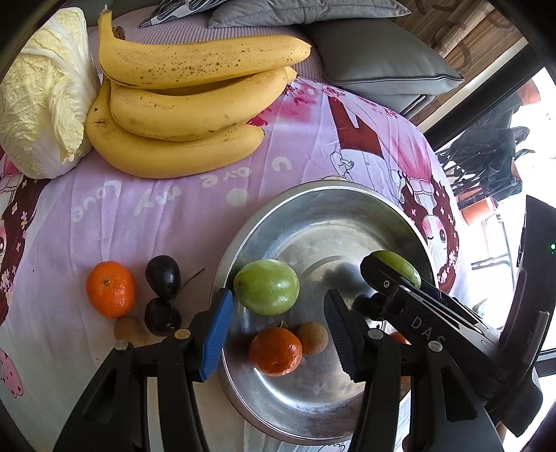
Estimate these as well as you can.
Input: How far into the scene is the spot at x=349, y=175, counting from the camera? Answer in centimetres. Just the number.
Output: 22.9
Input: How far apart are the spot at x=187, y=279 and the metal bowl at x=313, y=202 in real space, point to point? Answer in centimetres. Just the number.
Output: 12.0
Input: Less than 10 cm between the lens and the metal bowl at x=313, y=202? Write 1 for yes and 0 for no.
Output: 0
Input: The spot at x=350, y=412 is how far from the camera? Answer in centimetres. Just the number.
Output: 14.8
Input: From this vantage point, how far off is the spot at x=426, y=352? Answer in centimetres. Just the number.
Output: 6.0
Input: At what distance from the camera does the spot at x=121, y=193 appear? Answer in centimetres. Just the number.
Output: 14.8
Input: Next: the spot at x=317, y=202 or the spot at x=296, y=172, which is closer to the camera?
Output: spot at x=317, y=202
